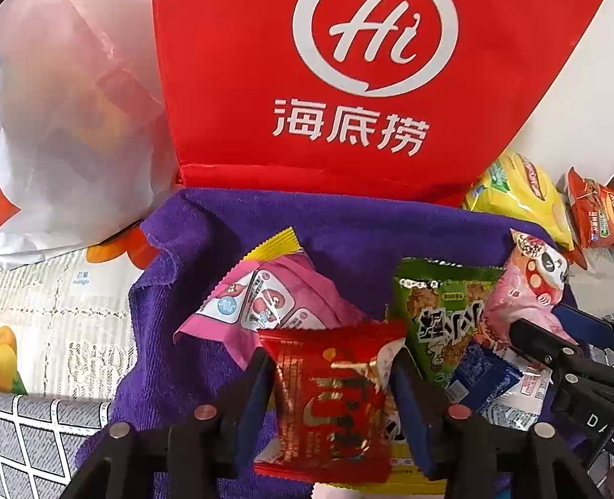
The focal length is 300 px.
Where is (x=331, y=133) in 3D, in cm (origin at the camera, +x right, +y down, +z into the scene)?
(1.4, -7.2, 17.5)

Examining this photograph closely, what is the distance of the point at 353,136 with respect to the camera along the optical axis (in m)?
0.177

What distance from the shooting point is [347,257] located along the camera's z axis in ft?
0.713

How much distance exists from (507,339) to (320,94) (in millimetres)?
202

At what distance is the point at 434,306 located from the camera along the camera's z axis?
12.8 cm

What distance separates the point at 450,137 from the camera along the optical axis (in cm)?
17.0

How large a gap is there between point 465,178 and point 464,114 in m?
0.059

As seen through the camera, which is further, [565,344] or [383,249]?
[383,249]

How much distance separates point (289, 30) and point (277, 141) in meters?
0.074

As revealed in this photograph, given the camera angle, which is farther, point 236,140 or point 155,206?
point 155,206

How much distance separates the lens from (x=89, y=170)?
15.1cm

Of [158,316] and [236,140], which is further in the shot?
[236,140]

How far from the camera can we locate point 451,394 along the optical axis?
15.3 cm

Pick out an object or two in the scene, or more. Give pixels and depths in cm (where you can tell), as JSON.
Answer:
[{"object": "dark blue packet", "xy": [477, 373], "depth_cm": 15.2}, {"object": "purple cloth", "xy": [336, 232], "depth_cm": 22.0}, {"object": "tall red bag", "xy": [376, 62], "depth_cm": 13.5}, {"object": "shiny red packet", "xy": [336, 408], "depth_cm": 9.2}, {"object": "white plastic bag", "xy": [45, 135]}]

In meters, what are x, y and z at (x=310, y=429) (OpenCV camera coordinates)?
(0.000, 0.062, 0.091)

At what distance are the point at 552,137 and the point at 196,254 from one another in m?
0.445

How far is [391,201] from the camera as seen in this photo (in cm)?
21.4

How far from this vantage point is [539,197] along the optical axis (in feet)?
0.838
